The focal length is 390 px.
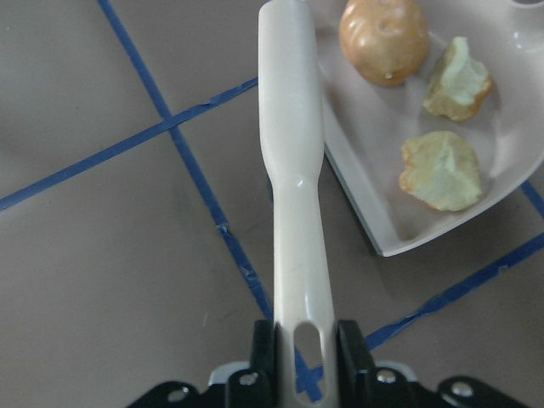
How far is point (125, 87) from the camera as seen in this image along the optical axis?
0.359m

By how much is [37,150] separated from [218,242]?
0.591ft

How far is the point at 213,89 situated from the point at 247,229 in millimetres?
134

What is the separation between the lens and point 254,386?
10.8cm

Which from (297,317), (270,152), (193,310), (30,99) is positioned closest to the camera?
(297,317)

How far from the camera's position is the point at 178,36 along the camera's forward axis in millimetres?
372

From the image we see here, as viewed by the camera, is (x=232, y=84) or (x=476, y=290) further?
(x=232, y=84)

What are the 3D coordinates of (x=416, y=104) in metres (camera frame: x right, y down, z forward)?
(0.126, -0.089, 0.348)

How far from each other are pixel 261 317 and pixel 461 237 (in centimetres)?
17.3

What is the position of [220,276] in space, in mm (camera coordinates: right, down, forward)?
(-43, 56, 312)

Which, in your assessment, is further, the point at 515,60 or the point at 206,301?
the point at 515,60

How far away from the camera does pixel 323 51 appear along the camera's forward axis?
0.358 m

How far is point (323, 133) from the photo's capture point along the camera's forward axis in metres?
0.210

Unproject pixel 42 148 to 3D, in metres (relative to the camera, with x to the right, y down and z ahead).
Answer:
(-0.203, -0.050, 0.343)

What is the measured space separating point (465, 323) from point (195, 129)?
27.0 cm

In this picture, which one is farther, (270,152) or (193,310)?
(193,310)

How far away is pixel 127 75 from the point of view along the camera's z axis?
36.2 cm

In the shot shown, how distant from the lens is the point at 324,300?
0.159 metres

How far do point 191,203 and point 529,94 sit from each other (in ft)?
0.967

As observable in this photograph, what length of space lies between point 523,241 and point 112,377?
33.6 centimetres

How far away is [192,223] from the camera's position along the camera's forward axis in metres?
0.324

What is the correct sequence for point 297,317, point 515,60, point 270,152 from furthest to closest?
1. point 515,60
2. point 270,152
3. point 297,317

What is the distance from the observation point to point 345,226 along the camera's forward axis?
1.048 feet
